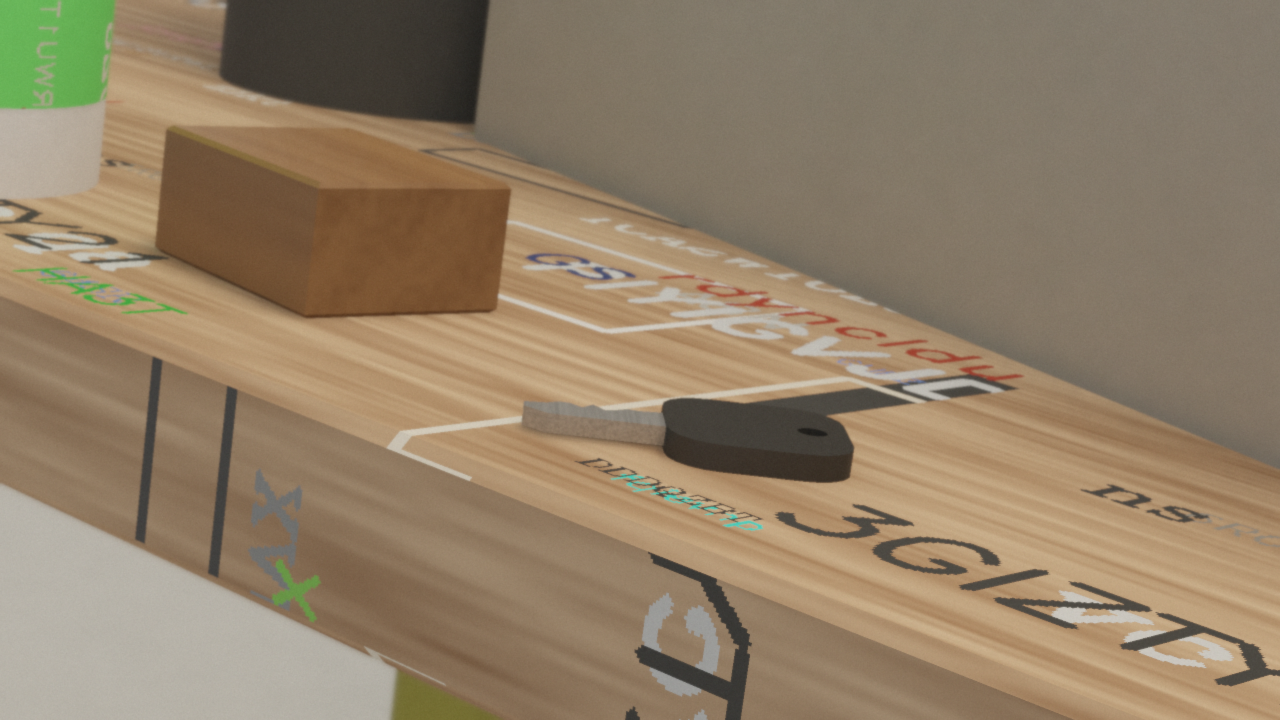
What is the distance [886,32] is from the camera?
1.564 feet

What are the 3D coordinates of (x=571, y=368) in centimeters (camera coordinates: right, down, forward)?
(-1.0, 0.1, 40.3)

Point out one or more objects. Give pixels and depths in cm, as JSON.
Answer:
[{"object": "block", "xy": [332, 221], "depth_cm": 41.0}]

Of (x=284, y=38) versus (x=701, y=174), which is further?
(x=284, y=38)

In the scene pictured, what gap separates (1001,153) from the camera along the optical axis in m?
0.451

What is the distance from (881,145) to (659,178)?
0.070 m

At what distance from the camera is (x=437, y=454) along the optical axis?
0.352 metres

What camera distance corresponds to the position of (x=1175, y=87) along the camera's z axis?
0.417 meters

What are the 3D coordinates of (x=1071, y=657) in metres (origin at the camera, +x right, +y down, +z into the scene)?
(0.046, 0.031, 0.302)

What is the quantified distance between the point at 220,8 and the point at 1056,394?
391mm

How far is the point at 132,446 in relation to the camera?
0.391 m

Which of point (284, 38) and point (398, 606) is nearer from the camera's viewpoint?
point (398, 606)

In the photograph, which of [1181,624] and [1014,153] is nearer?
[1181,624]

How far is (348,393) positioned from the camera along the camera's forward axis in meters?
0.372

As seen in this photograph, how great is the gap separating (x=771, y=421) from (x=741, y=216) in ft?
0.477

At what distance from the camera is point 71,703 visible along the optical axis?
258.3cm

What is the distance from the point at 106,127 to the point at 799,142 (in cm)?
14.1

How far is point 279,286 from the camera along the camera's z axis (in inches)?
16.37
